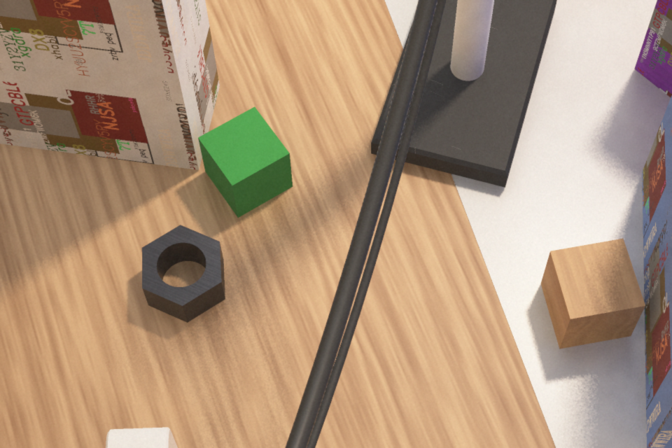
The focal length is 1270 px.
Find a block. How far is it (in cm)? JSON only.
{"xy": [246, 162], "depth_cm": 63.1}
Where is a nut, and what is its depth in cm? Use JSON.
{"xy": [173, 253], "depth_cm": 63.3}
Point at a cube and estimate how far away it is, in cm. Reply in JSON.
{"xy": [591, 293], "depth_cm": 59.1}
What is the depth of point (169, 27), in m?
0.562
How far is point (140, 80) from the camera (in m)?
0.600
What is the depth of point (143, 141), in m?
0.651
